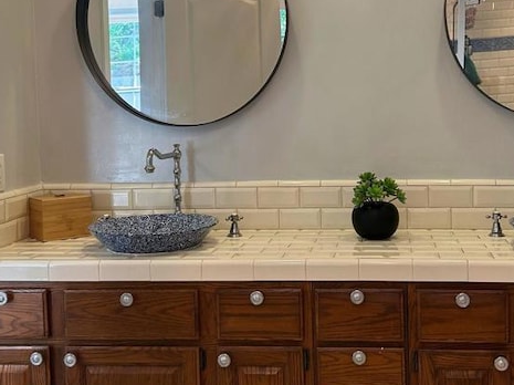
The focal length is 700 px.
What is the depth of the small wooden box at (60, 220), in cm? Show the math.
Edge pixels: (27, 216), (93, 216)
Real size ≈ 23.2 cm
Size in the image = 93 − 27 = 66 px
Depth = focal length × real size ÷ size in the image = 700 × 23.2 ÷ 66 = 246.1 cm
